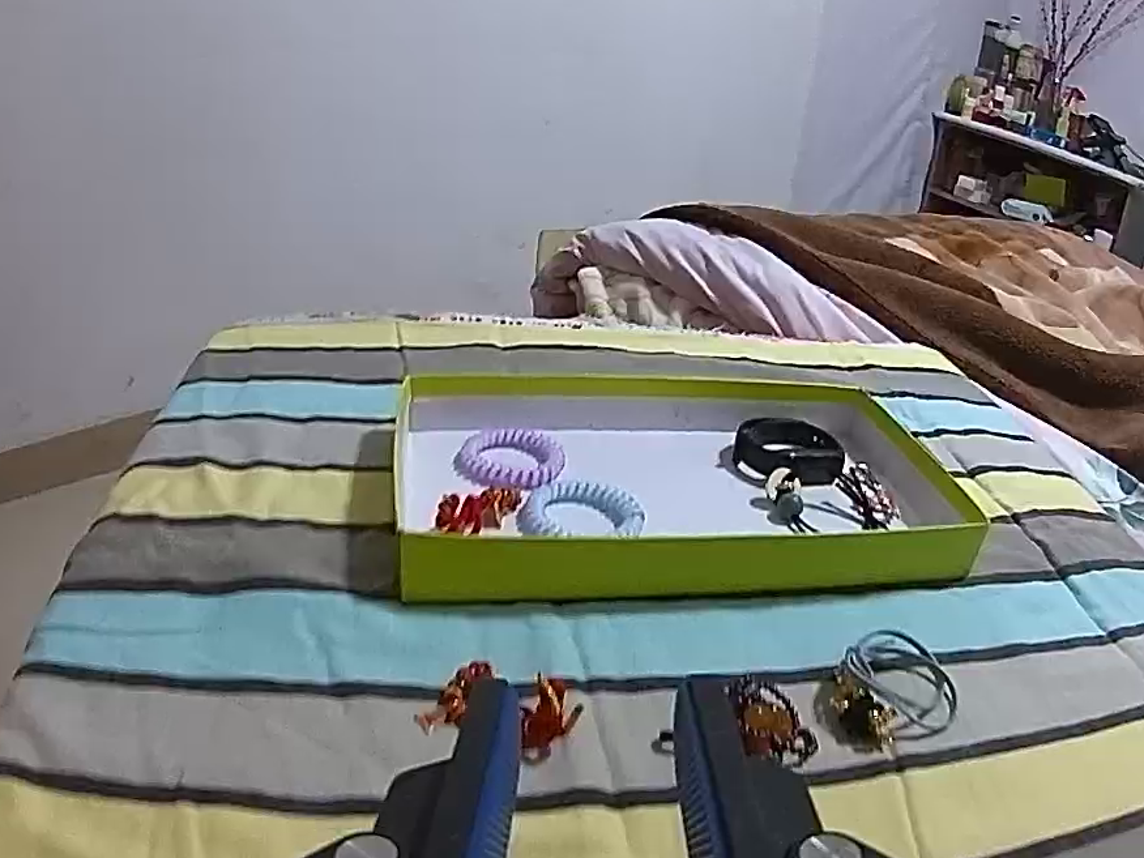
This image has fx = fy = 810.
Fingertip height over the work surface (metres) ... 0.120
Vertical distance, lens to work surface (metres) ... 0.219
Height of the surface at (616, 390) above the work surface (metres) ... 0.023
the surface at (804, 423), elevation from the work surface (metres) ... 0.015
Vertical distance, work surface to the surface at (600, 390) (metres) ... 0.023
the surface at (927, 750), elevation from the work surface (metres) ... 0.000
